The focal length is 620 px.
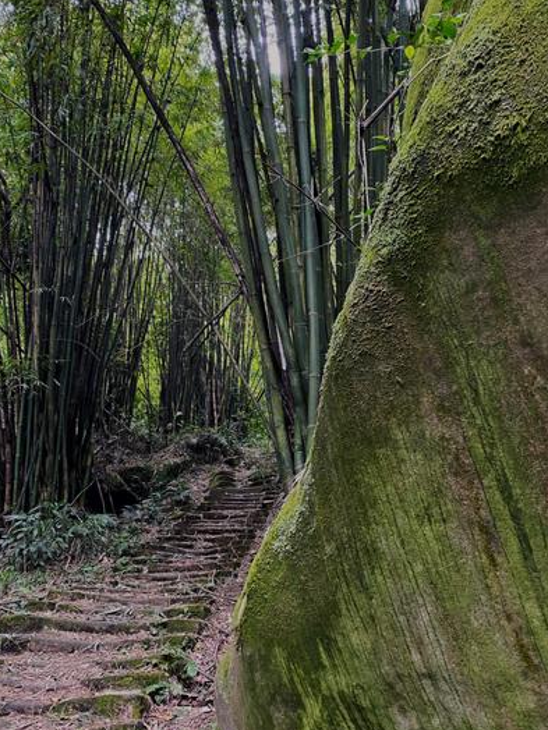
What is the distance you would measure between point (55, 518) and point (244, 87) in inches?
117

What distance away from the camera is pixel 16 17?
12.9 ft

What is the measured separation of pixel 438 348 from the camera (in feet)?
2.78

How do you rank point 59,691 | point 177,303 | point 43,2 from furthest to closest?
point 177,303, point 43,2, point 59,691

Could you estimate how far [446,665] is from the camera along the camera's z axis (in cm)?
85

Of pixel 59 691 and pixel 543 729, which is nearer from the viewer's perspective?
pixel 543 729

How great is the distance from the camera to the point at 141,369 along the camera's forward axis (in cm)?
826

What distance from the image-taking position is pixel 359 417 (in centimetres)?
92

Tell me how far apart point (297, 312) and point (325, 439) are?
60.1 inches

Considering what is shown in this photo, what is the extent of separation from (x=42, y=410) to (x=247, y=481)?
10.4ft

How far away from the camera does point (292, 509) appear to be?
1103mm

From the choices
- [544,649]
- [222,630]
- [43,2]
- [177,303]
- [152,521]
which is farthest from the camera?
[177,303]

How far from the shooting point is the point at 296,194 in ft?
8.68

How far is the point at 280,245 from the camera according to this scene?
2.64m

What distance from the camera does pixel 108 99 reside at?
4.38 m

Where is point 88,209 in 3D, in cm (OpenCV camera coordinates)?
(-133, -111, 450)

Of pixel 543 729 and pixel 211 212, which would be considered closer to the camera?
pixel 543 729

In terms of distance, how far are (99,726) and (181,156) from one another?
2366 mm

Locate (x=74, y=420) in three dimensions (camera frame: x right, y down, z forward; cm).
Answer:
(-154, 43, 477)

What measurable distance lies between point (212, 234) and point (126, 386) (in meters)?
2.31

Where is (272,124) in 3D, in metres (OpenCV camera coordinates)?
(-0.01, -0.97, 2.54)

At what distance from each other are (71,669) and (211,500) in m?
3.53

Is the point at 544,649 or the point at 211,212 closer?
the point at 544,649
